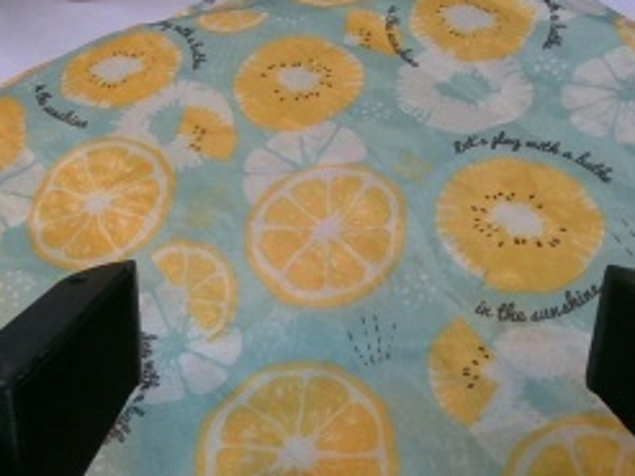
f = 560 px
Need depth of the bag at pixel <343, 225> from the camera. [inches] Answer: 7.1
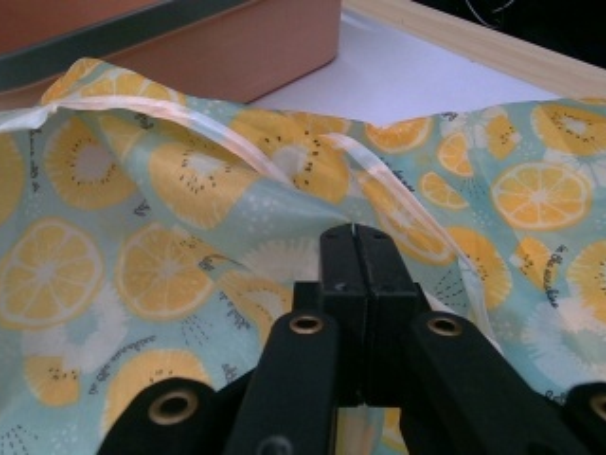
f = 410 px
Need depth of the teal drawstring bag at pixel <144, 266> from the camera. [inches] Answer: 7.8
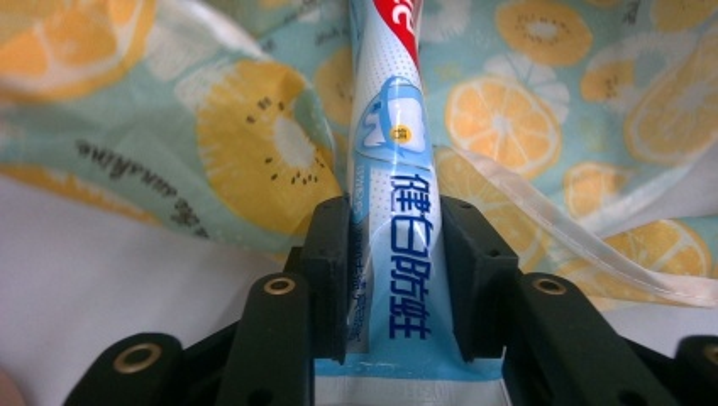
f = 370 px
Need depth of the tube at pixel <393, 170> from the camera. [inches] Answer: 3.2
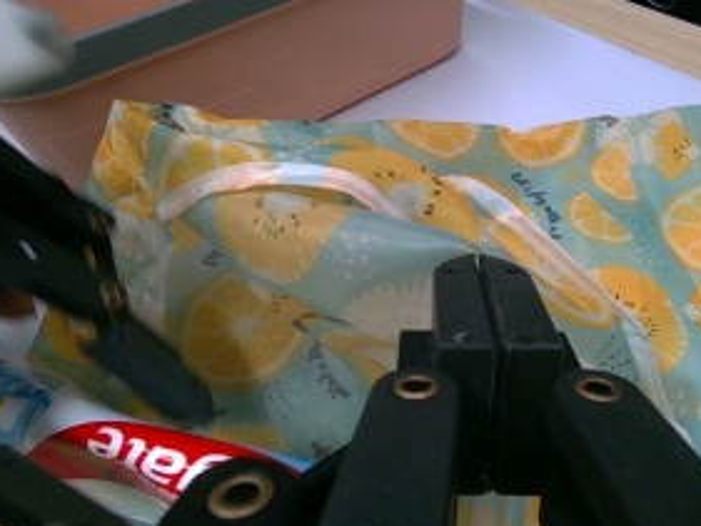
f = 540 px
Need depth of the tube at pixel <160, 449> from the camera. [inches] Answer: 5.4
